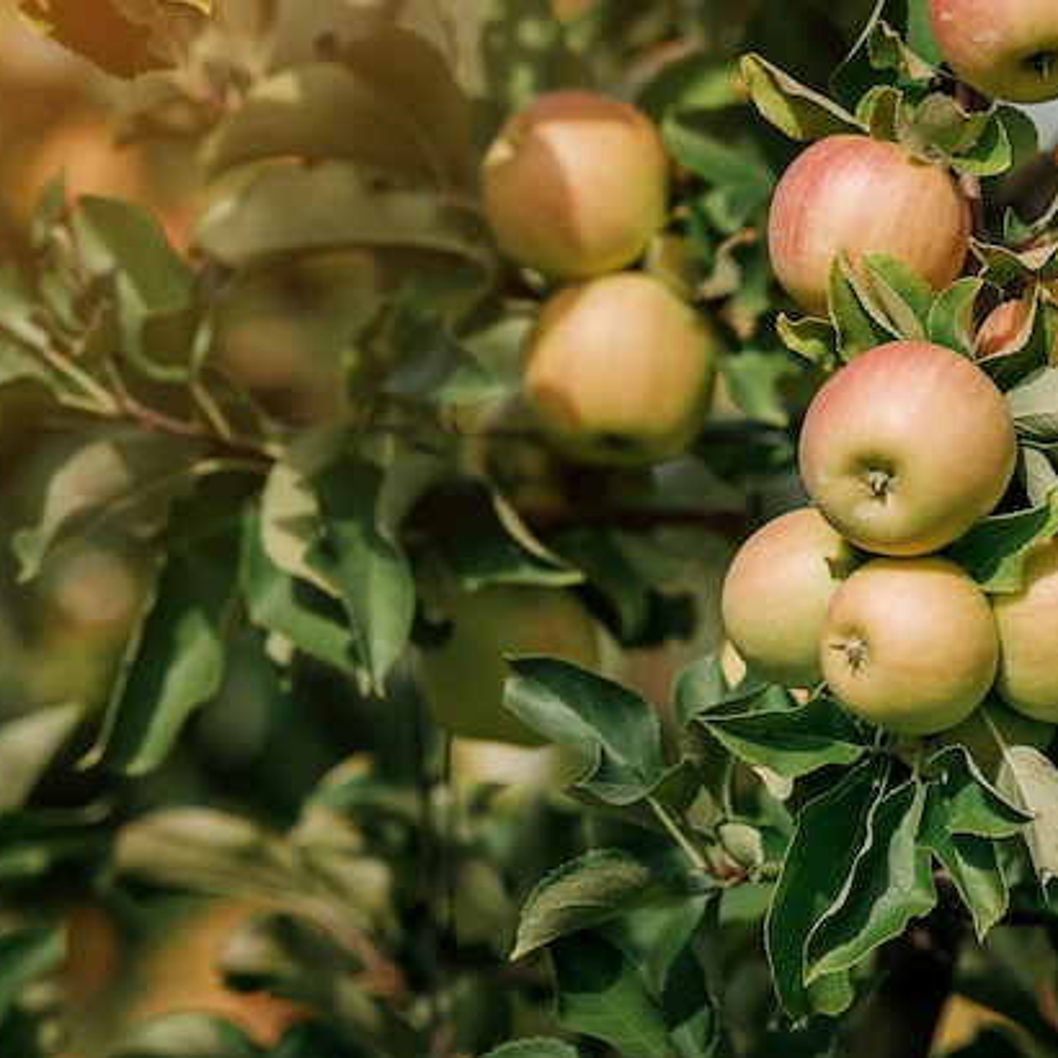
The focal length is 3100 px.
Query: Compared to 3 centimetres, is the yellow-green apple at pixel column 907, row 447 wider?
Result: yes
Query: Depth estimate for the yellow-green apple at pixel column 907, row 447, please. Reply in plain English.
Result: Approximately 92 centimetres.
Query: Can you tell how far the green leaf at pixel column 331, row 218 is from the camera? Reply in plain English.
Result: Roughly 130 centimetres.
